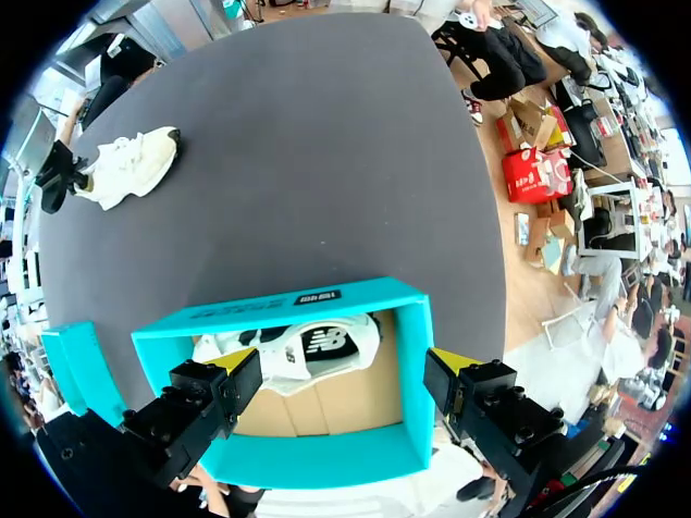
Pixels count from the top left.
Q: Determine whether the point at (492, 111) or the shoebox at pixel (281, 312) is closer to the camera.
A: shoebox at pixel (281, 312)
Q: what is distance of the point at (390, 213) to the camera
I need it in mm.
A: 347
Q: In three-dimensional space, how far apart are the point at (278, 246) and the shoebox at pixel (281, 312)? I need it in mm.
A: 137
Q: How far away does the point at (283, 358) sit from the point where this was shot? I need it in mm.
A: 242
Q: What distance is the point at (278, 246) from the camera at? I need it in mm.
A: 338
